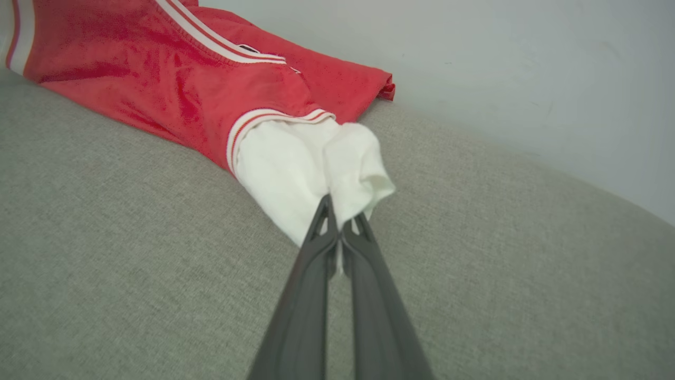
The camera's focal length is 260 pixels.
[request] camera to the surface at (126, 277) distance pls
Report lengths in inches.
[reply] 5.9
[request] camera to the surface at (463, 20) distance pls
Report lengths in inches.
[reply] 13.7
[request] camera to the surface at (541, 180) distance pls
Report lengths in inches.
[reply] 9.8
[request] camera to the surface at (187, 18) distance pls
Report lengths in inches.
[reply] 9.3
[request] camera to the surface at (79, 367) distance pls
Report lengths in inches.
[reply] 4.9
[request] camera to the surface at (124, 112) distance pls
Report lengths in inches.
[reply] 8.7
